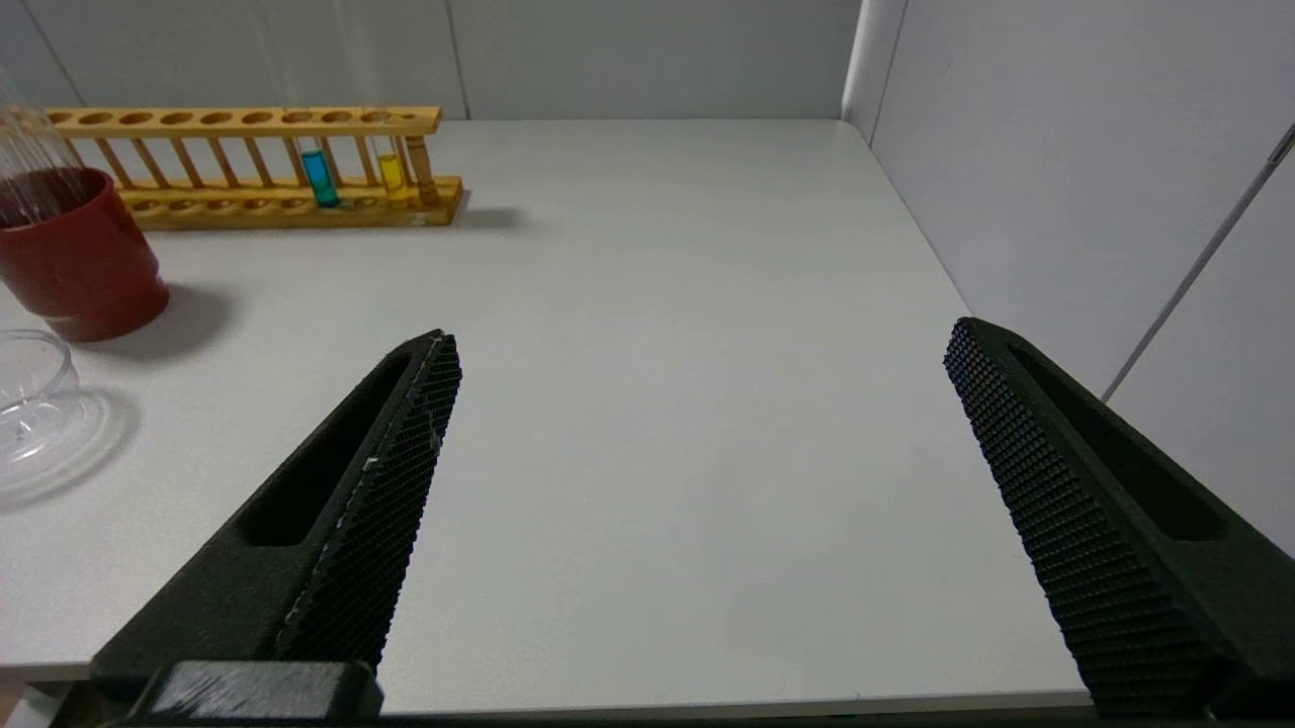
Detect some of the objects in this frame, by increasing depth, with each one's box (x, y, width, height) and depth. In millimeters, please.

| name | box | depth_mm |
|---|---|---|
| clear glass dish | [0, 330, 86, 151] | 390 |
| red cup | [0, 169, 169, 173] | 404 |
| test tube with blue liquid | [254, 0, 86, 207] | 519 |
| wooden test tube rack | [47, 106, 416, 124] | 620 |
| test tube with yellow liquid | [369, 136, 45, 66] | 641 |

